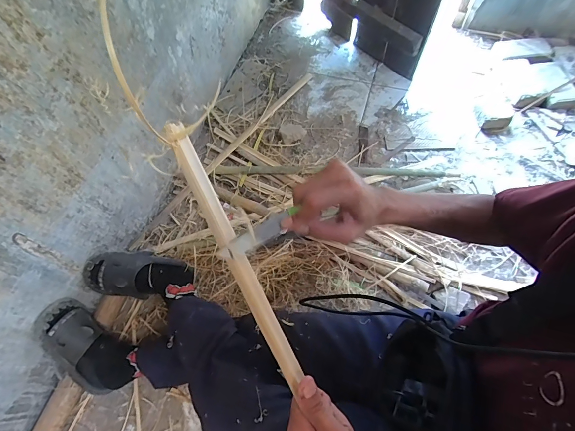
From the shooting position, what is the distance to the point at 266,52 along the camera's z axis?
1535 mm

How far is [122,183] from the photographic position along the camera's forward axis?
3.084ft

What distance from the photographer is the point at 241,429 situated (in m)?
0.496

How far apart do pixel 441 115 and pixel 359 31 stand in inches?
21.84

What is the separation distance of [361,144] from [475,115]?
1.616 feet

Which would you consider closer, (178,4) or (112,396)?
(112,396)

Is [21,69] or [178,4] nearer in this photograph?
[21,69]

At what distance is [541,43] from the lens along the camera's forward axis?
1424mm

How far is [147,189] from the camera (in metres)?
1.039

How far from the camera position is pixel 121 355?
880mm

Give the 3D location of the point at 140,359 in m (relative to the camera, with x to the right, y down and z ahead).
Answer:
(-0.389, 0.379, 0.838)

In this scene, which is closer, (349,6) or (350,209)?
(350,209)

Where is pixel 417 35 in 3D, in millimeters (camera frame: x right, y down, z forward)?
(519, -715, 1266)

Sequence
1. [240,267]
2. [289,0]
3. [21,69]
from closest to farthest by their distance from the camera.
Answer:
1. [240,267]
2. [21,69]
3. [289,0]

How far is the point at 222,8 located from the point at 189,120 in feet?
1.627

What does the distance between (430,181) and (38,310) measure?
1.221 m

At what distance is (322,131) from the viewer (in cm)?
128.0

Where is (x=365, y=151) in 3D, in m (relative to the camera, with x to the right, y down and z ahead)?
(0.300, -0.248, 1.226)

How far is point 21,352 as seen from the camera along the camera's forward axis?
75.7cm

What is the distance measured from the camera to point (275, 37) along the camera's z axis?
1.589 m

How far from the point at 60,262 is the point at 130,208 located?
258mm

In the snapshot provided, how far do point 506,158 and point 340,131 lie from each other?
2.096 feet

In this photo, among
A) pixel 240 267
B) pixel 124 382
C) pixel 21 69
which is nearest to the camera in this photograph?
pixel 240 267
